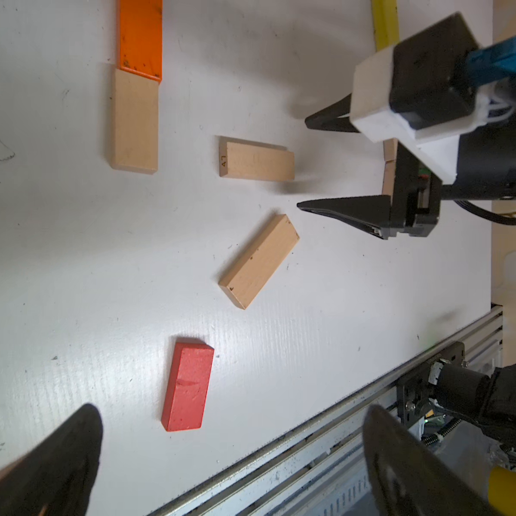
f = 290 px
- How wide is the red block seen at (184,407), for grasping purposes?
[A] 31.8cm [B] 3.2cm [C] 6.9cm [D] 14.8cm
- [B] 3.2cm
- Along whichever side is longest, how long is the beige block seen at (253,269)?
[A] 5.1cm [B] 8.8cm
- [B] 8.8cm
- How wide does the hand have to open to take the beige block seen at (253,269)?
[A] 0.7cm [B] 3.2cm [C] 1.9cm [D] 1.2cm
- [B] 3.2cm
